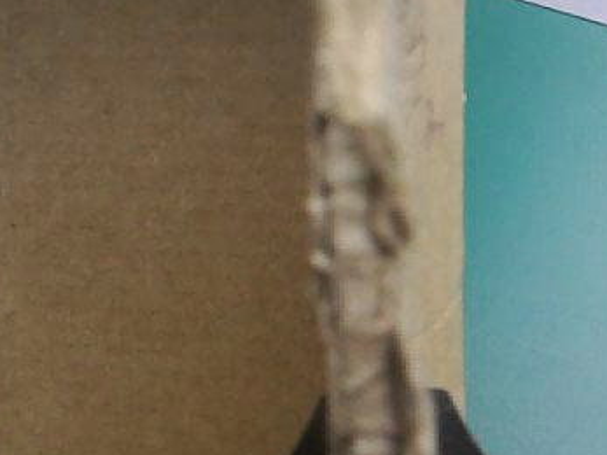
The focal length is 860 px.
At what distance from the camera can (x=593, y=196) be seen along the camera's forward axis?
485 mm

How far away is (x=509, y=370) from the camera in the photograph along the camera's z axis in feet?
1.481

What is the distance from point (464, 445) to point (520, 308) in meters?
0.379

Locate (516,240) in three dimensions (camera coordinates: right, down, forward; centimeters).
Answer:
(12.2, 0.8, 48.5)

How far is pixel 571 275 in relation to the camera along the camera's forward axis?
467 mm

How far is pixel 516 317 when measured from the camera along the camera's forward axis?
0.464 m

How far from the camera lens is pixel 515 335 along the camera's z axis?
460 millimetres

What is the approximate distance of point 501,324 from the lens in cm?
46.4

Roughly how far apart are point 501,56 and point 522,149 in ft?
0.232

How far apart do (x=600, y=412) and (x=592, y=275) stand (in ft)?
0.249

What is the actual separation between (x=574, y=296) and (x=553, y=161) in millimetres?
87

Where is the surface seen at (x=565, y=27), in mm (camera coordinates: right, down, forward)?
(167, -128, 541)

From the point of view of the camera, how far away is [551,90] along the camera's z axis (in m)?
0.524

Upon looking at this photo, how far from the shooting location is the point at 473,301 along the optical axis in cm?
47.4

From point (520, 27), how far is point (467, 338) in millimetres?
215

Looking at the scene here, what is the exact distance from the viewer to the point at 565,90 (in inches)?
20.53

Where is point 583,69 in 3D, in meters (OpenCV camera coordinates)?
(0.173, -0.098, 0.525)
